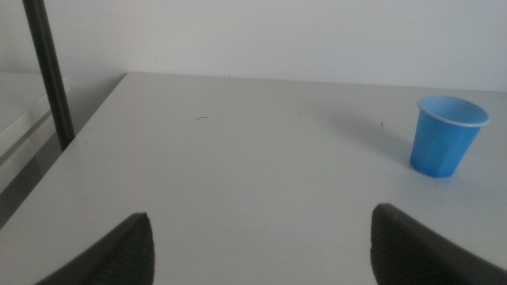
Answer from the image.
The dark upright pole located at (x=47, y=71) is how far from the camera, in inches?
14.9 in.
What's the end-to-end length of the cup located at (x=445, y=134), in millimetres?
93 mm.
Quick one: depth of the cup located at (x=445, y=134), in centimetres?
38.2 cm.
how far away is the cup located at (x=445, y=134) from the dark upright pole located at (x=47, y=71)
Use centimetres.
42.5 cm.
